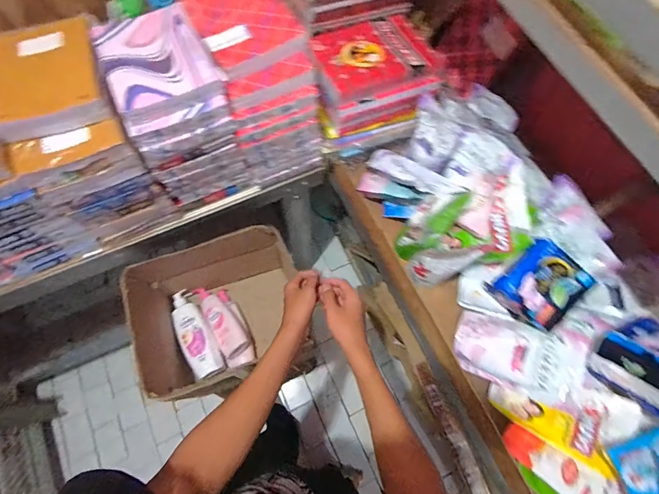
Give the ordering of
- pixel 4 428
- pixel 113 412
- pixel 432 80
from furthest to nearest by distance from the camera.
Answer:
pixel 113 412 → pixel 4 428 → pixel 432 80

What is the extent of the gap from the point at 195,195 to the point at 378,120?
1.446 ft

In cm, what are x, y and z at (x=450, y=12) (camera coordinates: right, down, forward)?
(29.0, -56.2, 86.8)

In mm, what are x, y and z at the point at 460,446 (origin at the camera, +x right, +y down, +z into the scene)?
(289, 439, 797)

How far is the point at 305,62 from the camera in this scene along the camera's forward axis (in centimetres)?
64.5

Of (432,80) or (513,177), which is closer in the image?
(513,177)

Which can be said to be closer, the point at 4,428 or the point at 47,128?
the point at 47,128

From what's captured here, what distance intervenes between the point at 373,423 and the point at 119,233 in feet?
2.03

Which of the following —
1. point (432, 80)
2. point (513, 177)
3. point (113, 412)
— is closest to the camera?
point (513, 177)

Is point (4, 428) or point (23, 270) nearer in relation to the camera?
point (23, 270)

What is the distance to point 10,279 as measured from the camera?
0.72 metres

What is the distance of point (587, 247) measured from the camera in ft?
2.11

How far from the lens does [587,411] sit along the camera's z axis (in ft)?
1.91

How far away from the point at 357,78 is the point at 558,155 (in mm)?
652

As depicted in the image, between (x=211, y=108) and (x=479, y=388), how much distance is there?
2.336 ft

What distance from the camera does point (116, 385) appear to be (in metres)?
1.42

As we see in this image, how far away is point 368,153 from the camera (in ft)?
2.80

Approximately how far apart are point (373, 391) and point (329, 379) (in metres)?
0.95

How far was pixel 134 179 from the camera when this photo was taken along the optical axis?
25.24 inches

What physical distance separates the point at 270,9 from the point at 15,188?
1.696ft

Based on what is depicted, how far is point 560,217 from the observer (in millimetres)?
673

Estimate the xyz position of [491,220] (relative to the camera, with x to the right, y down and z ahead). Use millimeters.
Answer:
(302, -49, 676)

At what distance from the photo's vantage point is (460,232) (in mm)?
721
